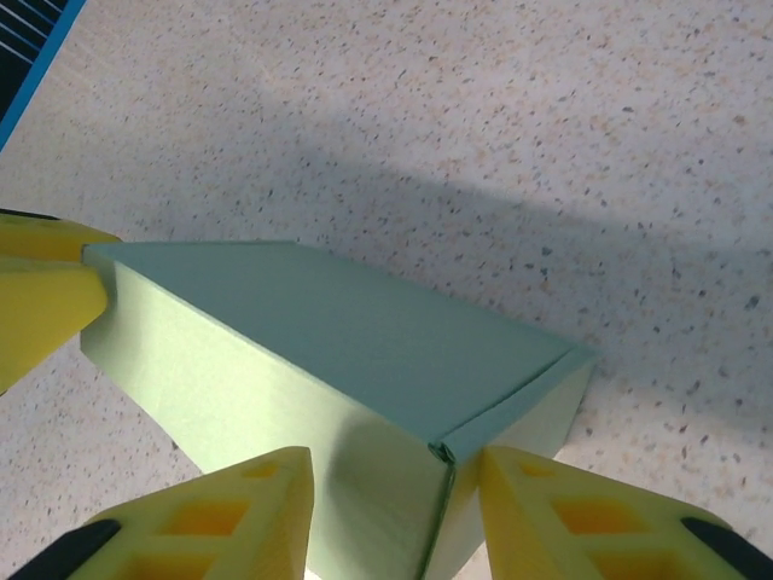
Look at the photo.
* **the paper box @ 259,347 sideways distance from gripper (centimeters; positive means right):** -3.2
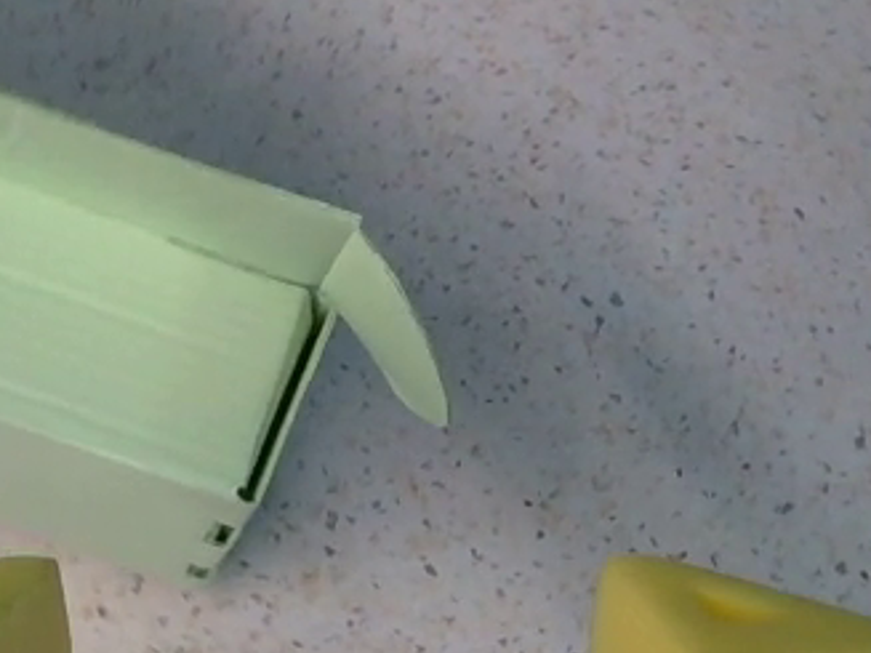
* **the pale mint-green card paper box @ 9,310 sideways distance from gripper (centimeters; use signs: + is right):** -5.2
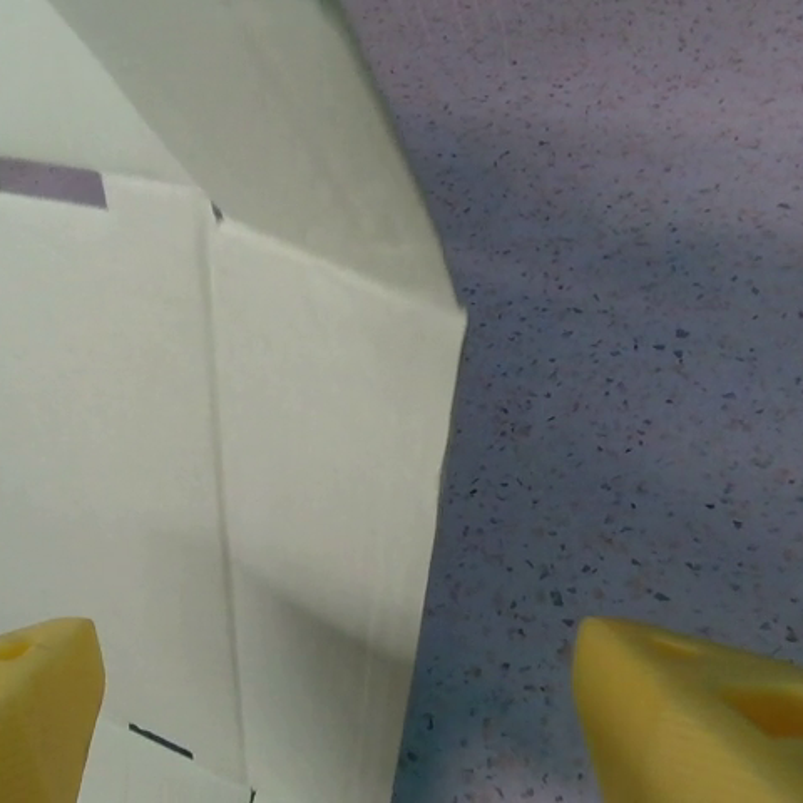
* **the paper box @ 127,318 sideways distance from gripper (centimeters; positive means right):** -3.0
